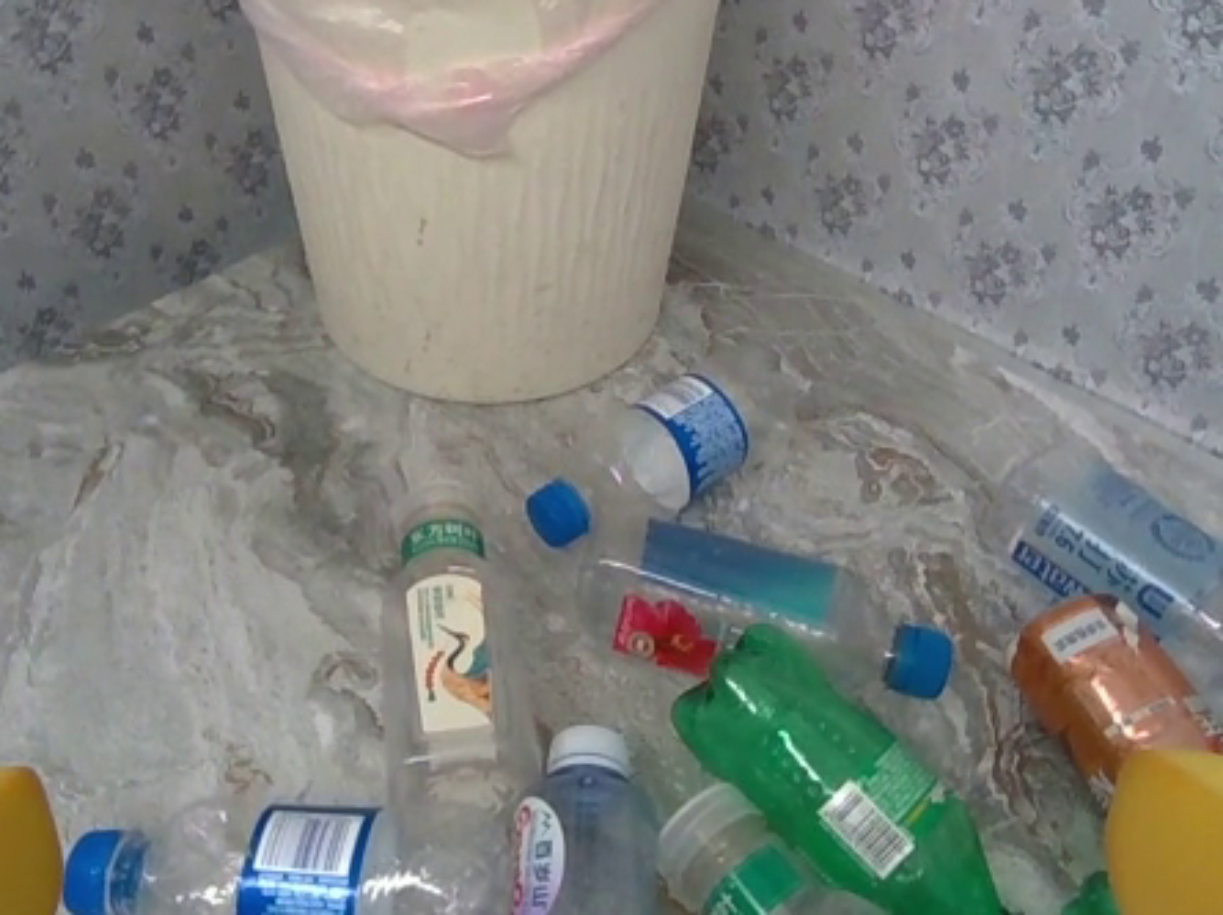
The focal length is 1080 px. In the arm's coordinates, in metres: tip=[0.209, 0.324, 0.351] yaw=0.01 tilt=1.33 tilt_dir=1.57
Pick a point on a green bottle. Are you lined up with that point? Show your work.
Green bottle: at (858, 800)
Spot straight below the gripper: below the picture
Error right in the picture ≈ 0.108 m
Error up in the picture ≈ 0.158 m
Picture right, in the arm's axes = (cos(yaw), sin(yaw)) = (cos(0.01), sin(0.01)) = (1.000, 0.010)
Picture up, in the arm's axes = (-sin(yaw), cos(yaw)) = (-0.010, 1.000)
Move = error right × picture right + error up × picture up = 0.108 × (1.000, 0.010) + 0.158 × (-0.010, 1.000) = (0.106, 0.159) m
New position = tip + move = (0.209, 0.324) + (0.106, 0.159) = (0.315, 0.483) m
Distance to move = √(0.106² + 0.159²) = 0.191 m
Lined up (within 0.02 m)? 0.191 ≥ 0.02, so no
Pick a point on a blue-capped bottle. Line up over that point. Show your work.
Blue-capped bottle: at (298, 883)
Spot straight below the gripper: below the picture
Error right in the picture ≈ -0.089 m
Error up in the picture ≈ 0.128 m
Picture right, in the arm's axes = (cos(yaw), sin(yaw)) = (cos(0.01), sin(0.01)) = (1.000, 0.010)
Picture up, in the arm's axes = (-sin(yaw), cos(yaw)) = (-0.010, 1.000)
Move = error right × picture right + error up × picture up = -0.089 × (1.000, 0.010) + 0.128 × (-0.010, 1.000) = (-0.090, 0.127) m
New position = tip + move = (0.209, 0.324) + (-0.090, 0.127) = (0.119, 0.451) m
Distance to move = √((-0.090)² + 0.127²) = 0.156 m
Already lined up (within 0.02 m)? 0.156 ≥ 0.02, so no
